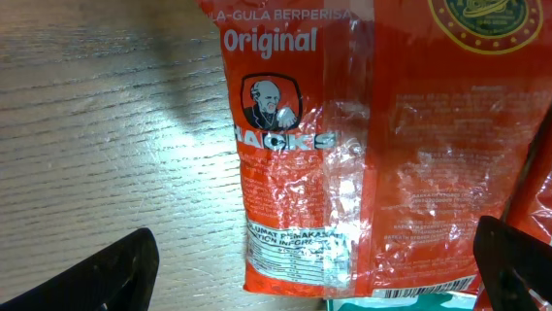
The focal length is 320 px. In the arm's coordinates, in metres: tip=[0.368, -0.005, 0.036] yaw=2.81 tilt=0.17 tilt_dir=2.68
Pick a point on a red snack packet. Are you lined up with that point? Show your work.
Red snack packet: pixel (391, 81)
Going straight down, the gripper lands at: (301, 223)
Offset right in the picture ~ 0.022 m
Offset up in the picture ~ 0.050 m
Picture right, in the arm's axes = (cos(yaw), sin(yaw)) = (cos(2.81), sin(2.81)) = (-0.946, 0.326)
Picture up, in the arm's axes = (-sin(yaw), cos(yaw)) = (-0.326, -0.946)
Move = offset right * picture right + offset up * picture up = 0.022 * (-0.946, 0.326) + 0.050 * (-0.326, -0.946) = (-0.037, -0.040) m
Target = tip + move = (0.368, -0.005) + (-0.037, -0.040) = (0.331, -0.045) m
Length of the move = sqrt((-0.037)**2 + (-0.040)**2) = 0.054 m
Lined up (within 0.02 m)? 0.054 >= 0.02, so no
